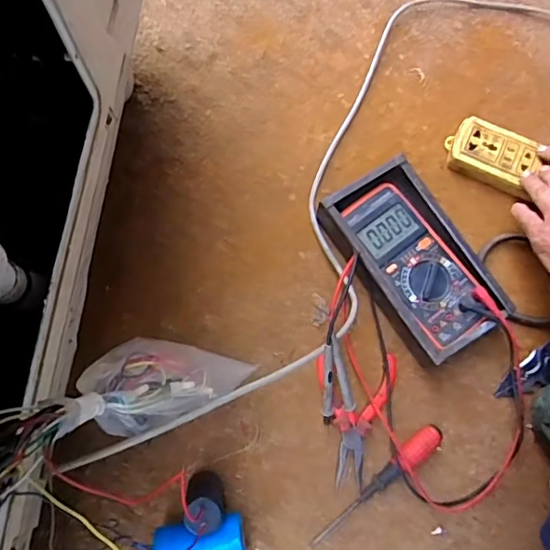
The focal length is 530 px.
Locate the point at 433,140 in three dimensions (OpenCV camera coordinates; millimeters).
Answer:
(197, -167, 652)

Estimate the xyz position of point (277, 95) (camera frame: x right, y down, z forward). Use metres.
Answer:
(0.003, -0.225, 0.658)

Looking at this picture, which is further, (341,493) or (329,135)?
(329,135)

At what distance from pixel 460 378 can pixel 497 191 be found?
0.751ft

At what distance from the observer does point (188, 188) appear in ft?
2.027

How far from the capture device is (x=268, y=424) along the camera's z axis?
22.04 inches

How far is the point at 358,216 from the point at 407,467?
267 mm

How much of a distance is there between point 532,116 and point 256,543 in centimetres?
60.5

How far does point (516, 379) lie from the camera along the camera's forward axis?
568 millimetres

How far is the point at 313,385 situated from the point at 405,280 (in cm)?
15.1

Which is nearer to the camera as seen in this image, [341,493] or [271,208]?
[341,493]

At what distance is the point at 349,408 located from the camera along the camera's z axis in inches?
20.53

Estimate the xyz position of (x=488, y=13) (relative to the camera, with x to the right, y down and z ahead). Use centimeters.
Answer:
(29.0, -35.6, 71.4)

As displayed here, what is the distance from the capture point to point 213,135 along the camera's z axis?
0.638m

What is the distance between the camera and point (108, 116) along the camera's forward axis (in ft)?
1.601

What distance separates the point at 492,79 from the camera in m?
0.682

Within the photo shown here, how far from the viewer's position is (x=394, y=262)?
567 millimetres

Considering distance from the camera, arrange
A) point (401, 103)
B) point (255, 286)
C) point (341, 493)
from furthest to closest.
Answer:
1. point (401, 103)
2. point (255, 286)
3. point (341, 493)

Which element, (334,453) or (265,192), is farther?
(265,192)

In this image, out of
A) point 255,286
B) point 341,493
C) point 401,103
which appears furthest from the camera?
point 401,103

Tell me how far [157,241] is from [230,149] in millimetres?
144

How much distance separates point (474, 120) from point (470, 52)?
0.413 feet

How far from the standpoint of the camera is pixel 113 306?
57.4 centimetres
